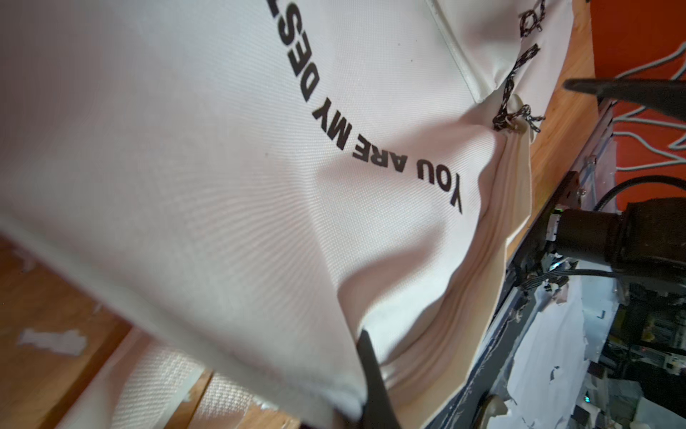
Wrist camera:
How far back from the lens is the surface at x=548, y=179? Give it in centimeters. A rough figure will do.

It's about 33 cm away.

Depth reading at the surface at x=243, y=16? Give it in centimeters. A rough figure will do.

Around 9 cm.

What is the distance between the camera and the surface at x=545, y=186? Give it in centimeters. A rough figure will do.

33 cm from the camera.

